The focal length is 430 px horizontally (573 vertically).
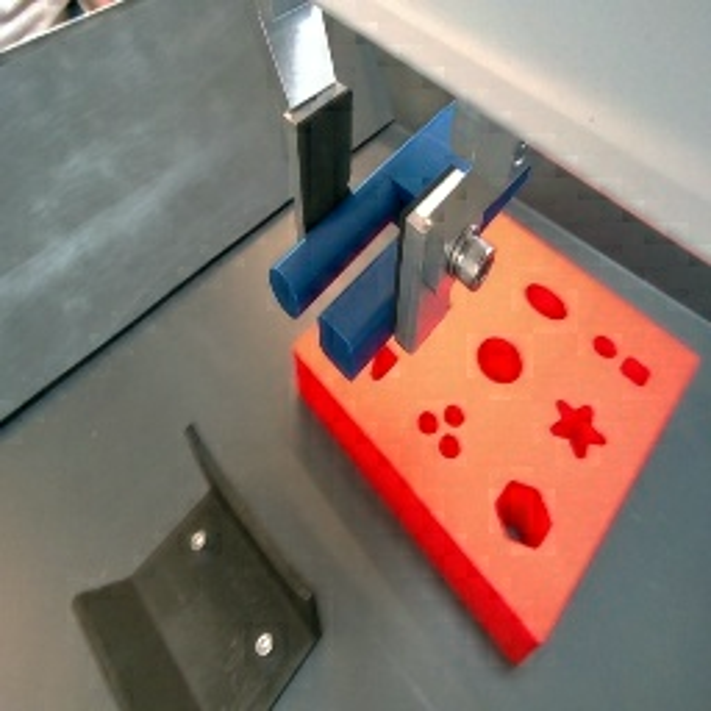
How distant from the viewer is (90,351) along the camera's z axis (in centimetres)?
40.2

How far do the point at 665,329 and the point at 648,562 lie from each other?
0.625ft

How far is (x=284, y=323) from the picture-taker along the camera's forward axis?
1.400 feet

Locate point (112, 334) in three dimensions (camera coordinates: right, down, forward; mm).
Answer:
(-225, -15, 412)

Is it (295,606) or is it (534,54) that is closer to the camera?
(534,54)

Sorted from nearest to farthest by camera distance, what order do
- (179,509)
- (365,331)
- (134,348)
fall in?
(365,331)
(179,509)
(134,348)

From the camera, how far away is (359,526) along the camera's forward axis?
0.330m

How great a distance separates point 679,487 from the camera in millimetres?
340

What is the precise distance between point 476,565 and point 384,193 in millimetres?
192

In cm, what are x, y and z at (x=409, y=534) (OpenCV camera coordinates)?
(4.7, 10.1, 32.6)

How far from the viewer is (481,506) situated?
0.283 m

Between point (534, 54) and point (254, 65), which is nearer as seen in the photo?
point (534, 54)

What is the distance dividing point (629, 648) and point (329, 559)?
20.7 centimetres

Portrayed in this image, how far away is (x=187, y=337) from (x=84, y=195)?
0.453 ft

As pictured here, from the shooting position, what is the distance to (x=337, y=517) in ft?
1.093

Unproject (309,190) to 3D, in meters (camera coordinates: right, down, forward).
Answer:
(-0.012, -0.039, 0.137)

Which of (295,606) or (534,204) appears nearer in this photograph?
(295,606)

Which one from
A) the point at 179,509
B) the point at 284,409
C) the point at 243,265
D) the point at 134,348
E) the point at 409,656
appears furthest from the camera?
the point at 243,265

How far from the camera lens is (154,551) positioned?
315 mm

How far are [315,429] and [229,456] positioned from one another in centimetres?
7.3

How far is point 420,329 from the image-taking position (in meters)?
0.128

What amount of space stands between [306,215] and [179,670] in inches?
9.90

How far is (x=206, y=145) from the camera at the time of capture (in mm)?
465
